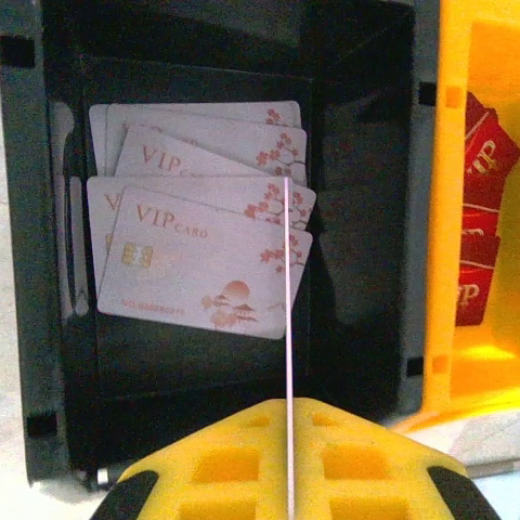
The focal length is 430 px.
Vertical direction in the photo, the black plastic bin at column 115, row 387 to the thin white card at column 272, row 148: up.
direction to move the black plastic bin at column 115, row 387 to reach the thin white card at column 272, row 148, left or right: right
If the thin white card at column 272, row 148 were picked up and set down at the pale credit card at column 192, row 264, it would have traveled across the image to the left.
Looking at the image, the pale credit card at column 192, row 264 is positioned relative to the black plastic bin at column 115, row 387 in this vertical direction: up.
